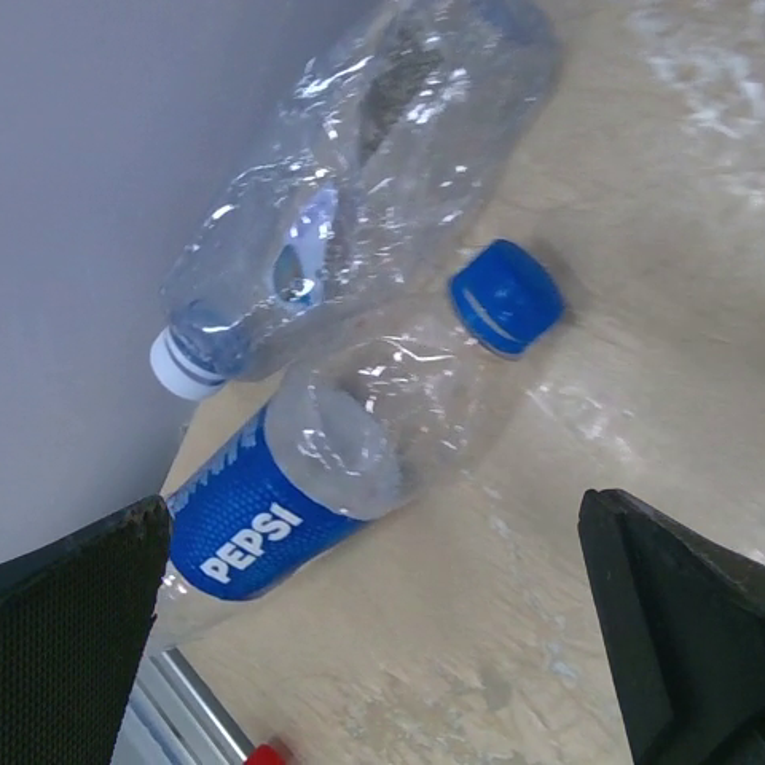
| claw tip to the bottle near (x=359, y=190) distance | 0.138 m |
